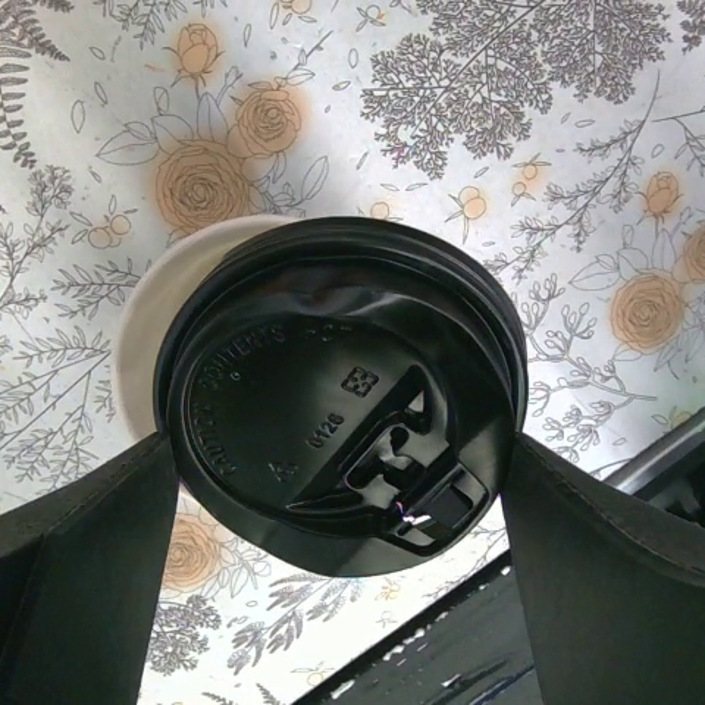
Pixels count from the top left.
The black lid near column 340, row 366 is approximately 7.6 centimeters in width.
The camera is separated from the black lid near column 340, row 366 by 12.6 centimeters.
